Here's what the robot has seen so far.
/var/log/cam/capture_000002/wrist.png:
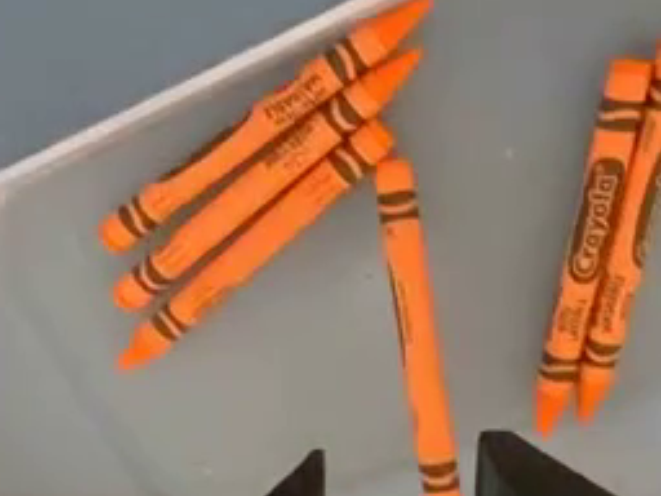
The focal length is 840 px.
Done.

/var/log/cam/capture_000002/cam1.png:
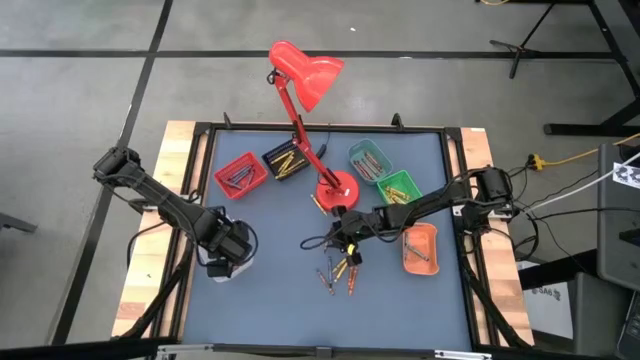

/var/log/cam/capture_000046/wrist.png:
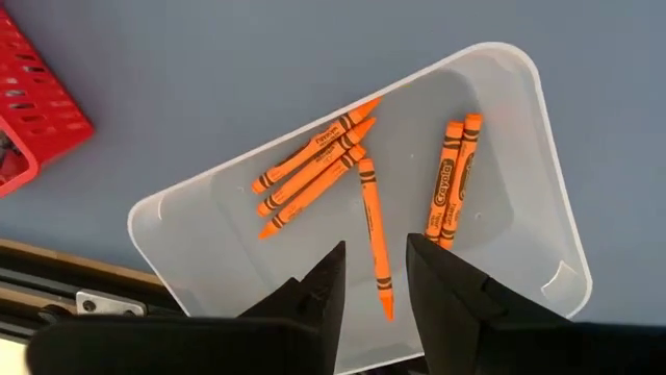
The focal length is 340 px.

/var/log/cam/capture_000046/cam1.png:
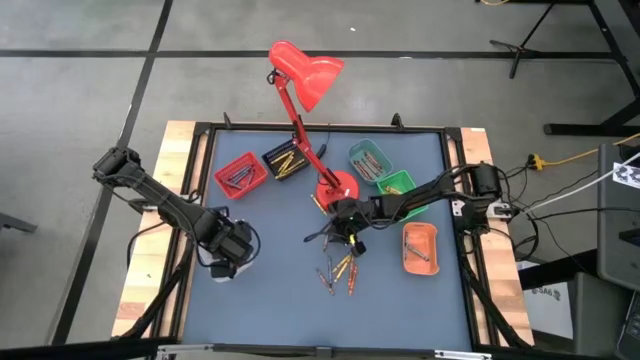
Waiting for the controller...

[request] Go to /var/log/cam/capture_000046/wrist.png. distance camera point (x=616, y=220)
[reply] 20.4 centimetres, roughly.
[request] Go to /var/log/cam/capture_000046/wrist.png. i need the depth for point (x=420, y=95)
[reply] About 18.5 centimetres from the camera.
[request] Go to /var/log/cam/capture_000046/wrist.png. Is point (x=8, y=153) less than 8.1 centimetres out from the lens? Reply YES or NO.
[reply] NO
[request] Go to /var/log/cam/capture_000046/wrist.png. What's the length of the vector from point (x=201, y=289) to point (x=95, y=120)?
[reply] Best guess: 12.8 centimetres.
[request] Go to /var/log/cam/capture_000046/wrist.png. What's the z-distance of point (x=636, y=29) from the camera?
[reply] 16.5 centimetres or so.
